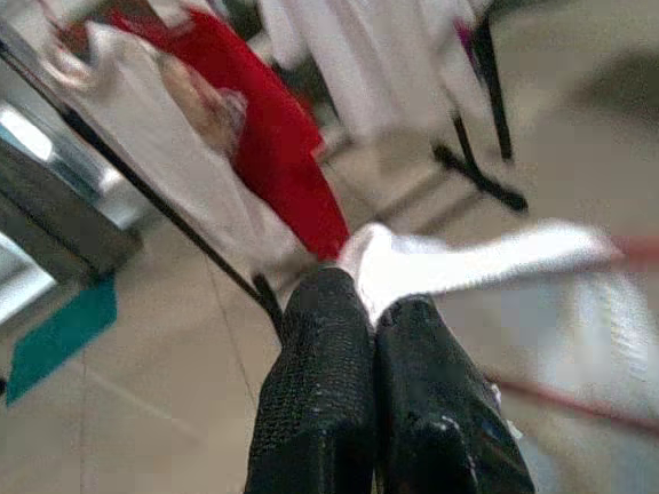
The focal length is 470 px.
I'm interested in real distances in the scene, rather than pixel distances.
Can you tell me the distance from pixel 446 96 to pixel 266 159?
0.396 metres

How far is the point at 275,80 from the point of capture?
0.780 meters

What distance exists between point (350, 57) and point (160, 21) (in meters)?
0.400

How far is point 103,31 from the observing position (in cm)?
69.4

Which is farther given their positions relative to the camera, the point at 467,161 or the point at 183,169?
the point at 467,161

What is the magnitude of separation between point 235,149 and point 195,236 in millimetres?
240

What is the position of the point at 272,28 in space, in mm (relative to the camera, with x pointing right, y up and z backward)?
(-116, 447, -952)

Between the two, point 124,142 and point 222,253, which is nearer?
point 124,142

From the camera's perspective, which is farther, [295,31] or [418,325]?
[295,31]

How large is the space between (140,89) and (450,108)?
60.4 cm

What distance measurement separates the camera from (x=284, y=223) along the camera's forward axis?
0.989 meters

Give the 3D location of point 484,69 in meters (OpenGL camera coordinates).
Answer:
(0.340, 0.391, -1.033)

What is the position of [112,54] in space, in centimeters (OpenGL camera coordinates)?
(-33.4, 29.7, -71.2)

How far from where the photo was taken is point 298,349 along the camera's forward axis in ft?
0.223

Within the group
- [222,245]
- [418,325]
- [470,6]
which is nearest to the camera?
[418,325]

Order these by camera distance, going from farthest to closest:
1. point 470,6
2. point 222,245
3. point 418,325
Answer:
point 222,245, point 470,6, point 418,325

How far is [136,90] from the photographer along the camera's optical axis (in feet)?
2.486

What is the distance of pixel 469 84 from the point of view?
3.102 feet

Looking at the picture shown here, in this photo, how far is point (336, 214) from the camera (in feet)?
3.230

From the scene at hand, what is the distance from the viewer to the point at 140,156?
2.834ft

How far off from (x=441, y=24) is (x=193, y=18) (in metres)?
0.427

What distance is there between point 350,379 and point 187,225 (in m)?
0.968

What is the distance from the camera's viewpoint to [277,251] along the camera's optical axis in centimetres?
100.4
